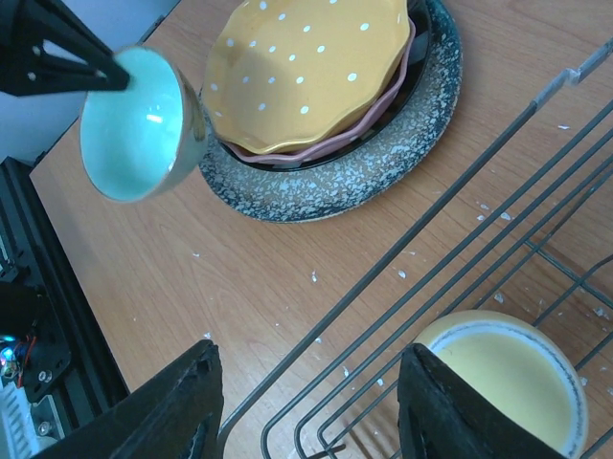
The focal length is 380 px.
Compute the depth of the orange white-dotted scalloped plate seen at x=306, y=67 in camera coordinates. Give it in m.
I'd say 0.321 m.

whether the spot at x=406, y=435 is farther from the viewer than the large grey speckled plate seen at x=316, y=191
no

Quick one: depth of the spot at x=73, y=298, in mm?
That's 433 mm.

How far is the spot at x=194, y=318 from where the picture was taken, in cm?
The camera is 35.4 cm from the spot at x=194, y=318.

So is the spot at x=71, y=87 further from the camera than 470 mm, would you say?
no

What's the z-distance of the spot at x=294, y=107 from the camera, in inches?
It's roughly 12.4 in from the lens.

